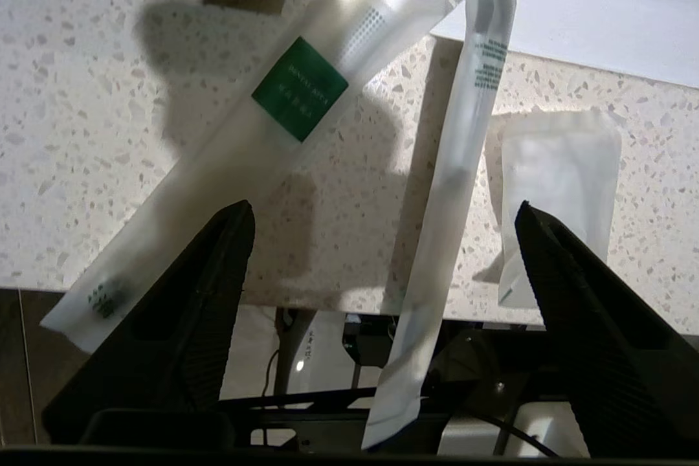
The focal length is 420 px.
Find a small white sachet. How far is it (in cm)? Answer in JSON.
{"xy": [558, 187], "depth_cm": 17.5}
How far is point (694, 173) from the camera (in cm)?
20.2
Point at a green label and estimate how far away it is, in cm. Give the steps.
Location: (300, 90)
Edge pixels: (274, 119), (325, 59)
Size in pixels = sqrt((325 - 274)^2 + (119 - 59)^2) = 79 px
Real size ≈ 2.9 cm
Depth = focal length * real size / size in pixels = 420 * 2.9 / 79 = 15.4 cm
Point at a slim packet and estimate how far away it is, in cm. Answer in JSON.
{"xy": [455, 193], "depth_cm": 16.9}
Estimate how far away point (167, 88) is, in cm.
16.0
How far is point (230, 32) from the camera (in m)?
0.16
